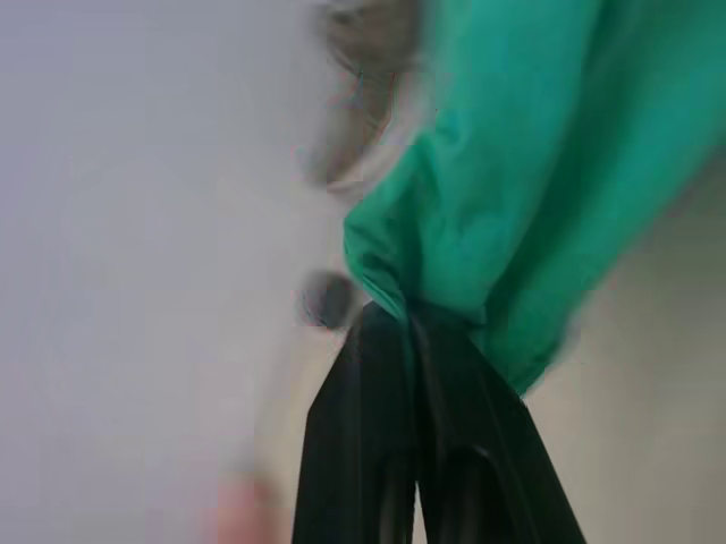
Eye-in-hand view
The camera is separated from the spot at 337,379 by 0.070m.
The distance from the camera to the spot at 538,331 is 0.094m.
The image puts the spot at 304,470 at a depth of 0.062m.
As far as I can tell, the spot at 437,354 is 0.071m from the camera.
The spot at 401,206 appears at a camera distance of 0.090m.
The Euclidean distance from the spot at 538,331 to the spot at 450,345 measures 0.030m.
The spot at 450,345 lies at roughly 0.074m from the camera.
